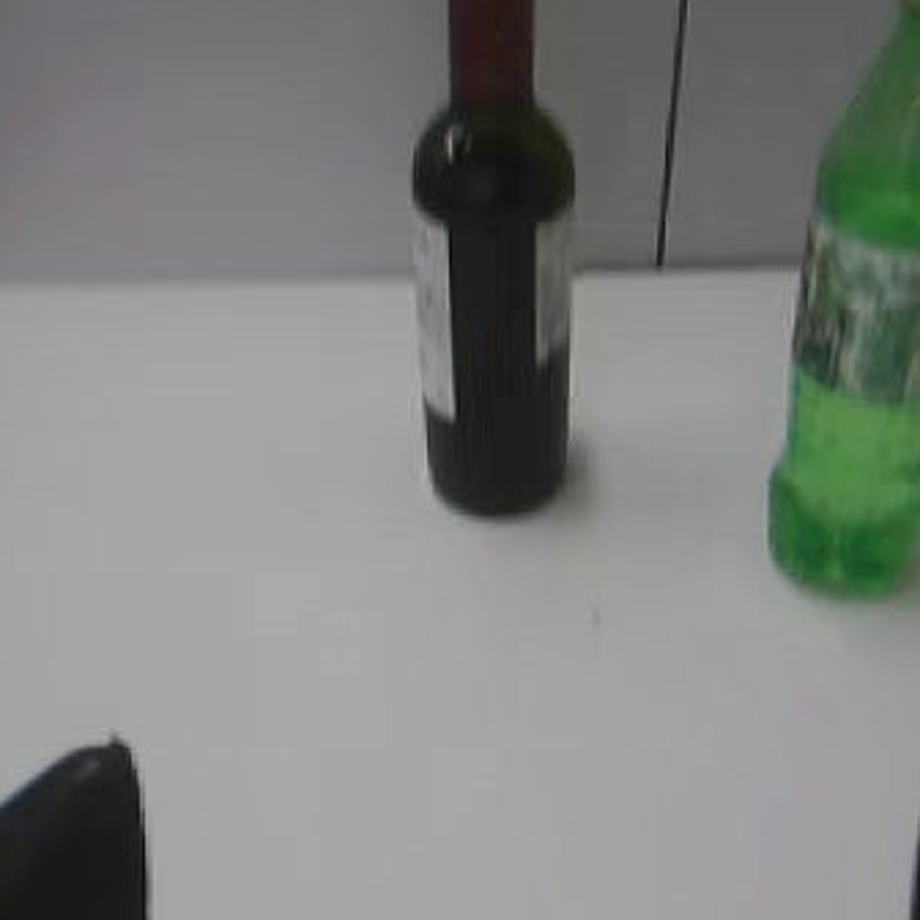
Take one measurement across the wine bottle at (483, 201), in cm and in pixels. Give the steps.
True span ≈ 5.5 cm
Endpoints: (414, 201), (570, 201)
Span in the image = 570 - 414 = 156 px
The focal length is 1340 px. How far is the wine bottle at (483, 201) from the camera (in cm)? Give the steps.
Distance from the camera = focal length × true span / span in the image = 1340 × 5.5 / 156 = 47.2 cm
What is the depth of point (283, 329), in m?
0.630
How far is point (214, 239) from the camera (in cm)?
65.6
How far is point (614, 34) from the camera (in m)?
0.605
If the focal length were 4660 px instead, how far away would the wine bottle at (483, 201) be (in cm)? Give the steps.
Distance from the camera = focal length × true span / span in the image = 4660 × 5.5 / 156 = 164.3 cm
